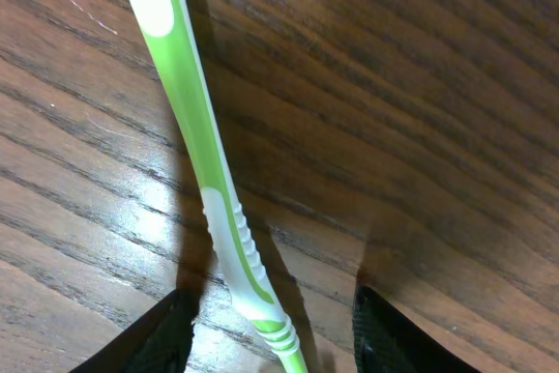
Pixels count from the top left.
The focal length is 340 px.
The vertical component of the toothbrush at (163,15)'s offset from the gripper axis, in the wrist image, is 74 millimeters up.
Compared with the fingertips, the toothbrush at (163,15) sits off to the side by 18 millimeters left.
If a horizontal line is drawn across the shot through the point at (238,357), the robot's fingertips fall above it.
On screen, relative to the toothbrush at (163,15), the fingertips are lower.
